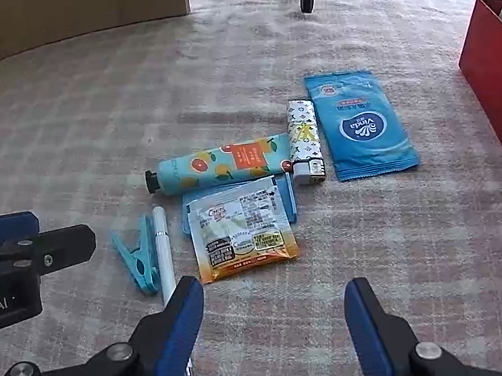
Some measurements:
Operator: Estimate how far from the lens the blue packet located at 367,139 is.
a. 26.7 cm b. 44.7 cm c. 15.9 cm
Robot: a.
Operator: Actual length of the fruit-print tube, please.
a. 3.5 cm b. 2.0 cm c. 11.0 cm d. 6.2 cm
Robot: c.
